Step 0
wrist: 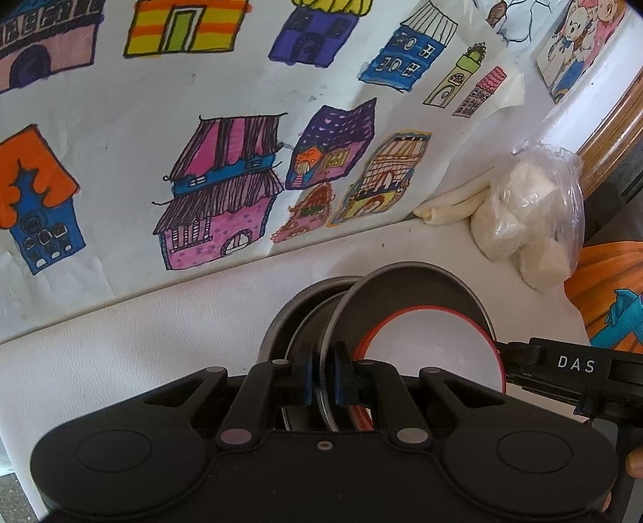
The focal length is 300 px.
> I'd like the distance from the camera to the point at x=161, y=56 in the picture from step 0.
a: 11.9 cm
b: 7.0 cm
b
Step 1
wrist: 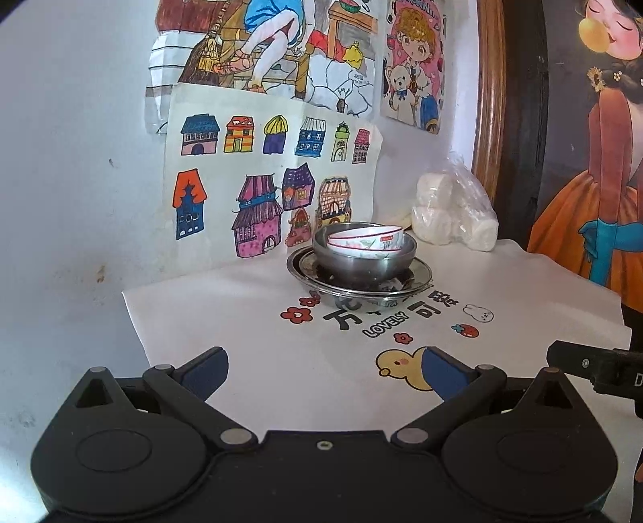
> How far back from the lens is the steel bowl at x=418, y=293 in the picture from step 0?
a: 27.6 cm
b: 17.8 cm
b
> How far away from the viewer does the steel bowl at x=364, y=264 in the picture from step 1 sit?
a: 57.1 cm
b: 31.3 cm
b
